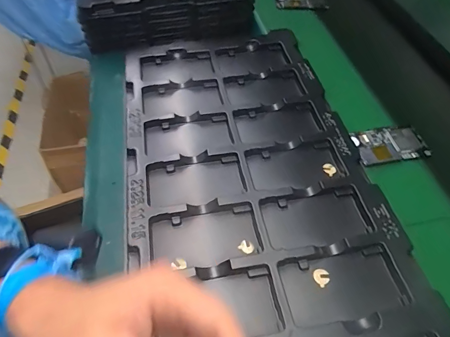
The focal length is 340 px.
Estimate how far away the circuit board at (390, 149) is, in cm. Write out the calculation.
Edges: (349, 135), (430, 155)
Physical size ≈ 13.1 cm
Size in the image = √((430 − 349)² + (155 − 135)²) = 83 px
Depth = focal length × physical size ÷ size in the image = 340 × 13.1 ÷ 83 = 53.7 cm
